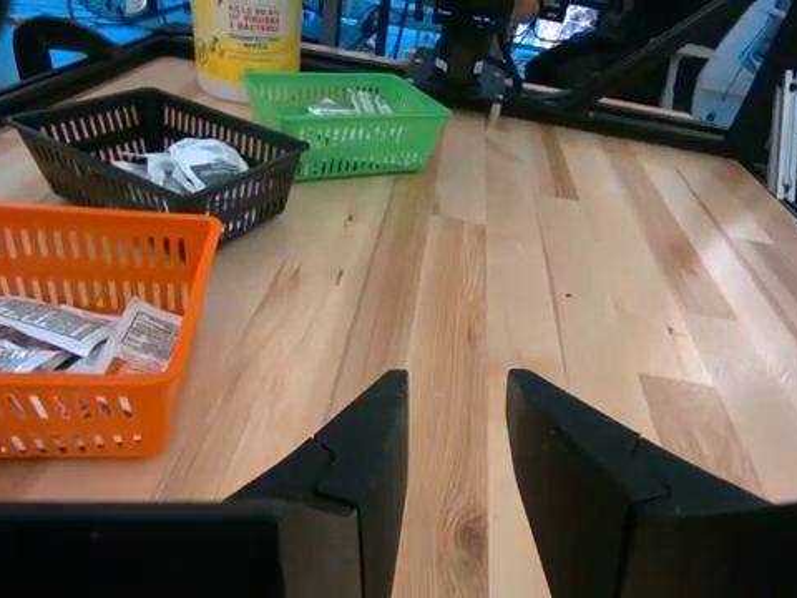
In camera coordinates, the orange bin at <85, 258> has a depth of 0.26 m.
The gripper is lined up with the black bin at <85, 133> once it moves 0.24 m left and 0.04 m up.
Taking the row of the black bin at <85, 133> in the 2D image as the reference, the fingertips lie below it.
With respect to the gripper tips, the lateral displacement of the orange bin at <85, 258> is 0.17 m left.
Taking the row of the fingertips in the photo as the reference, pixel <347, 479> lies below it.
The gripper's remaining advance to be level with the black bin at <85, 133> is 0.30 m.
